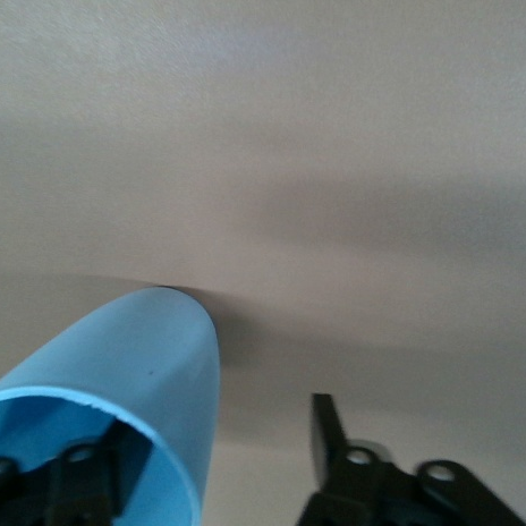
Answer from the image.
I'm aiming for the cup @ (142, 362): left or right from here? Left for the cup @ (142, 362).
